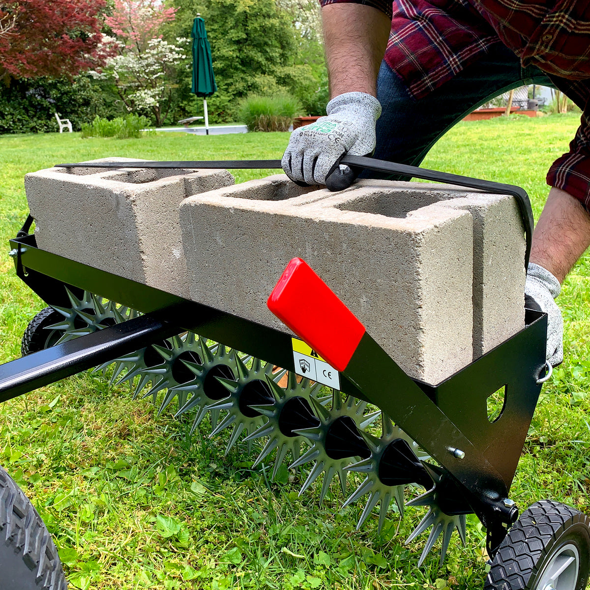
How long is the concrete cinder block near column 371, row 262, measured along its longest visible side?
a: 211 centimeters
b: 453 centimeters
c: 98 centimeters
d: 46 centimeters
Answer: d
Does the red plastic lever measure less than 10 centimeters from side to side?
a: Yes
b: No
Answer: a
Is it the gray work glove near column 545, row 304 or the concrete cinder block near column 371, row 262 that's farther from the camera?
a: the concrete cinder block
b: the gray work glove
Answer: b
Looking at this photo, what's the depth of the red plastic lever?
a: 237 centimeters
b: 89 centimeters
c: 145 centimeters
Answer: b
Where along the depth axis is the black steel frame near column 277, row 350, counting from the camera?
a: 68 centimeters
b: 373 centimeters
c: 211 centimeters
d: 120 centimeters
Answer: d
